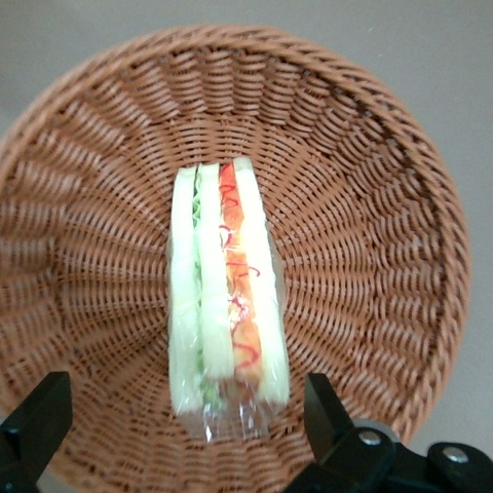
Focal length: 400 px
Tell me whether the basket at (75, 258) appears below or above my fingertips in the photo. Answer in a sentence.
The basket at (75, 258) appears above the fingertips in the photo.
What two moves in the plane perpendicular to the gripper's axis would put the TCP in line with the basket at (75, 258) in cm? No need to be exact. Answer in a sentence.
Aligning the claw with the basket in the gripper's frame takes 8 centimeters left and 3 centimeters up.
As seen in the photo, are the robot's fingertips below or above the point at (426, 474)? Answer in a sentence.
The robot's fingertips appear above the point at (426, 474) in the photo.
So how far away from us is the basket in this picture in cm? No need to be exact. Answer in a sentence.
From the viewpoint of this photo, the basket is 27 centimeters away.
